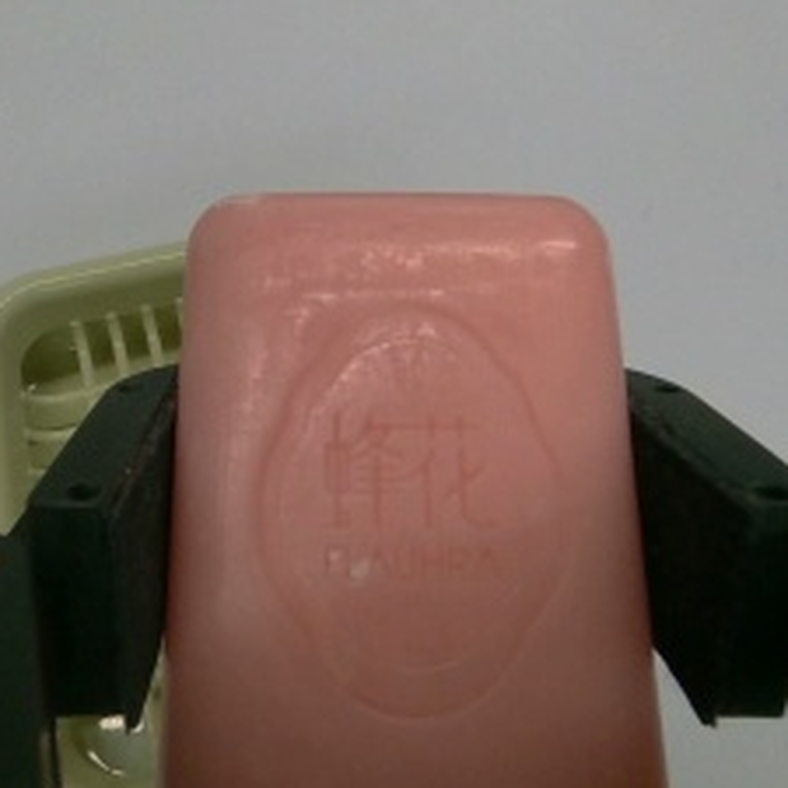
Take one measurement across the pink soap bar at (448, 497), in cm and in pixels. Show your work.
Real size ≈ 4.9 cm
Edges: (176, 497), (632, 497)
Size in the image = 632 − 176 = 456 px
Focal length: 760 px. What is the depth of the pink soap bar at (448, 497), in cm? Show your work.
Distance from the camera = focal length × real size ÷ size in the image = 760 × 4.9 ÷ 456 = 8.2 cm
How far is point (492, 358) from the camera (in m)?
0.08
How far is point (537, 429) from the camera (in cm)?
8.0
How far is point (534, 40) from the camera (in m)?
0.27
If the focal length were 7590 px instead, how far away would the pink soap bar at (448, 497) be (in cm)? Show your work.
Distance from the camera = focal length × real size ÷ size in the image = 7590 × 4.9 ÷ 456 = 81.6 cm
